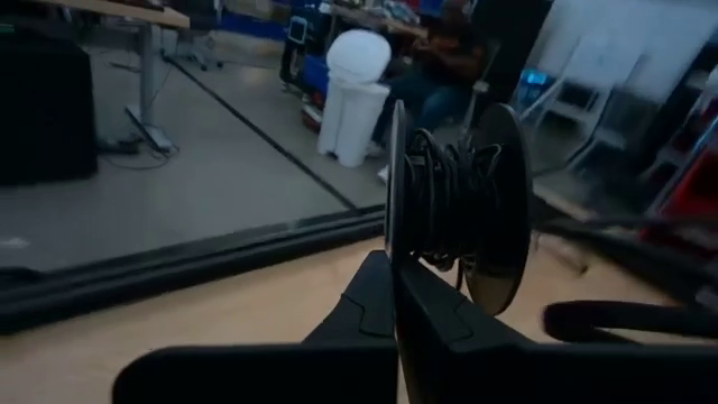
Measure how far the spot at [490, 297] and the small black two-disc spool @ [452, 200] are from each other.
It's about 0.03 m.
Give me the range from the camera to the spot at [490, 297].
It's 0.12 m away.
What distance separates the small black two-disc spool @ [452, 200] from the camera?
It's 0.11 m away.
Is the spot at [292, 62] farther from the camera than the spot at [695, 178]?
Yes
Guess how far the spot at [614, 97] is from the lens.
3.06 m.
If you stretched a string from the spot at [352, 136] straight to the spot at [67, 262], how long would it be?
roughly 1.84 m
